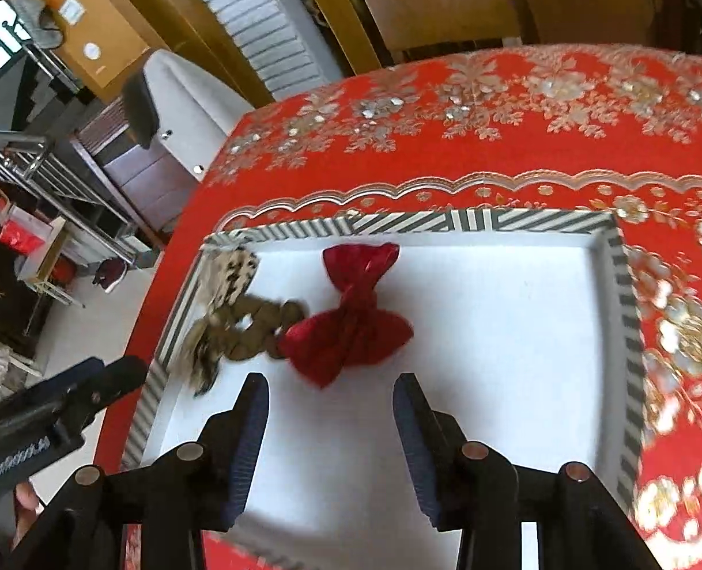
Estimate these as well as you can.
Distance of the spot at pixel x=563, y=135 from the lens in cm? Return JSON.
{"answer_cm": 25.7}
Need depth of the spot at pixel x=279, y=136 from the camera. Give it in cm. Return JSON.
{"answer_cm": 43.0}
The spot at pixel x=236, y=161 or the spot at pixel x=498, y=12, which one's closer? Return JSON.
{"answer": "spot at pixel x=236, y=161"}
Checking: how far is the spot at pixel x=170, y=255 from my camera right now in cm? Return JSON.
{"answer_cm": 39.3}
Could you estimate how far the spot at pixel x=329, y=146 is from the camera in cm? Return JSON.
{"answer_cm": 37.2}
